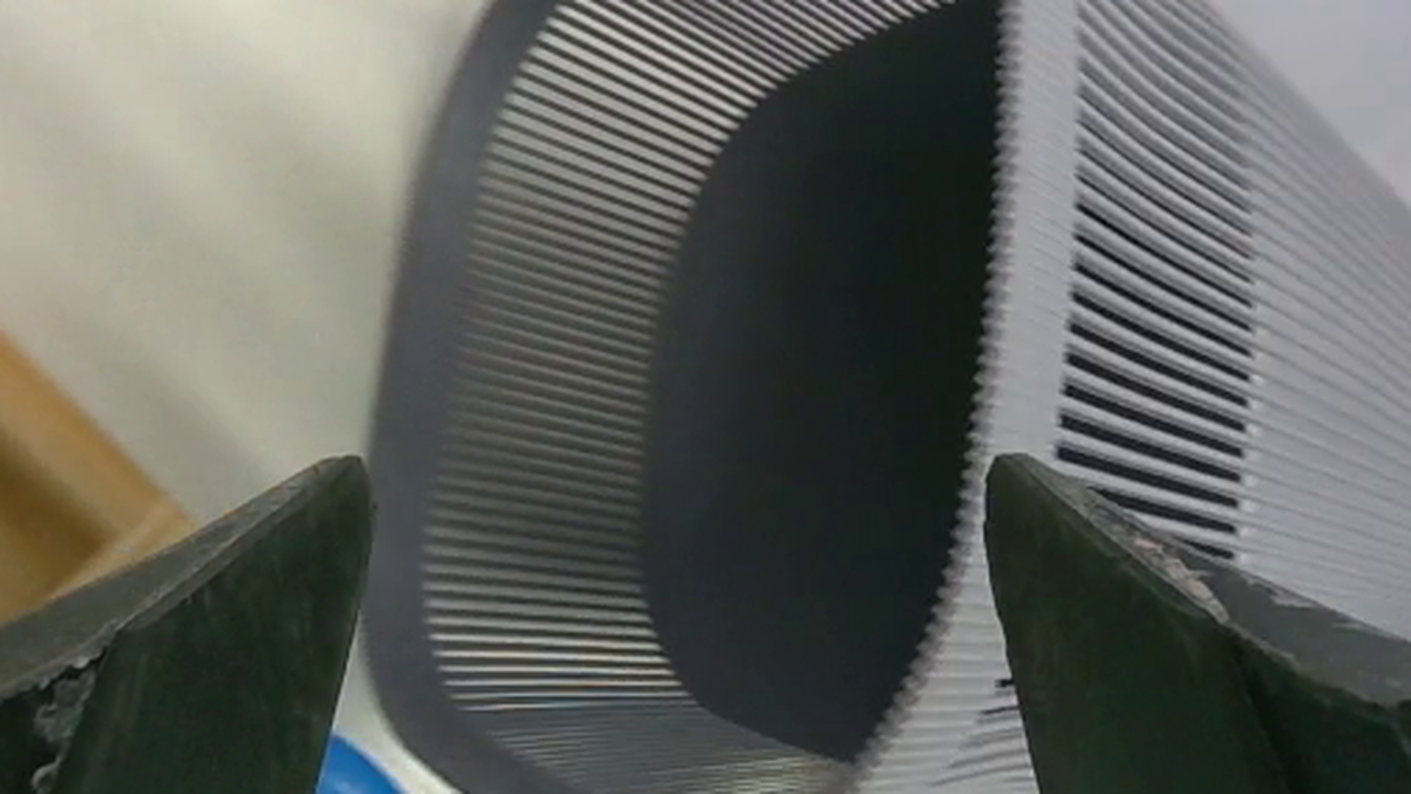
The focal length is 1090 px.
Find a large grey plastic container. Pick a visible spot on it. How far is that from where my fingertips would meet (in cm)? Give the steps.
Where the fingertips would meet: at (670, 469), depth ≈ 14.9 cm
Large grey plastic container: at (1138, 272), depth ≈ 20.3 cm
Ahead = object depth − fingertip depth = 20.3 − 14.9 = 5.4 cm
Right of the fingertips ≈ 8.6 cm
Down from the fingertips ≈ -2.9 cm
Straight-line distance = √(ahead² + right² + down²) = √(5.4² + 8.6² + (-2.9)²) = 10.6 cm
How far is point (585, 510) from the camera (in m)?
0.379
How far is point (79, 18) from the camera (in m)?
0.328
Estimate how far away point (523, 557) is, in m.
0.363
